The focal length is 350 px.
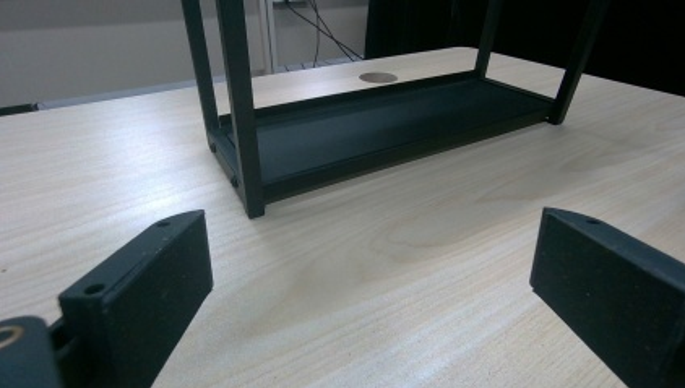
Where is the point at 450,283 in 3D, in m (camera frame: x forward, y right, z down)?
(0.168, 0.051, 0.043)

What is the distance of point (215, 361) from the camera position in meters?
0.134

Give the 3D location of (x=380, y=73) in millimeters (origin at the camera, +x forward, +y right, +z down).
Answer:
(466, 50, -159)

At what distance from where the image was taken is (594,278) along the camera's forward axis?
0.068 metres

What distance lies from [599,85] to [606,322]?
19.58 inches

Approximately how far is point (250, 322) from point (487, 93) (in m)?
0.338

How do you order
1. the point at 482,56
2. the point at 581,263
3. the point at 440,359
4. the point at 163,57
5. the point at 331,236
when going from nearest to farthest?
the point at 581,263 → the point at 440,359 → the point at 331,236 → the point at 482,56 → the point at 163,57

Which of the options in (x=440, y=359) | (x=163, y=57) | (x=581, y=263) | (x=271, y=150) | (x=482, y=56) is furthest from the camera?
(x=163, y=57)

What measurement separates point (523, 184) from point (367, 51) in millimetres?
1559

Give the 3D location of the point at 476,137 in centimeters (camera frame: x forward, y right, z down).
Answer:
(29.5, 11.2, -4.7)

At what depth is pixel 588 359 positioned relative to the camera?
0.448 ft

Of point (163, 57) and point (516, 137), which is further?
point (163, 57)

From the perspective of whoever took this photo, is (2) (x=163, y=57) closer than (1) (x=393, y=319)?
No

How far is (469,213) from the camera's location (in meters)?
0.214

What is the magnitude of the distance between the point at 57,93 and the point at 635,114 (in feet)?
5.134

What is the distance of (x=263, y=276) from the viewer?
6.68 inches

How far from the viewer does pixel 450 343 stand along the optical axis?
0.464ft

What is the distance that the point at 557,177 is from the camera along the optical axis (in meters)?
0.251

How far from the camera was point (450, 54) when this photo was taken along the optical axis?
573mm

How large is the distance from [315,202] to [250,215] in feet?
0.133

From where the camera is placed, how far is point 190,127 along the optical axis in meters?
0.314

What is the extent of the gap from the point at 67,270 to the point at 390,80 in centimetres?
38.0

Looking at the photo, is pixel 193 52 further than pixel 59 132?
No
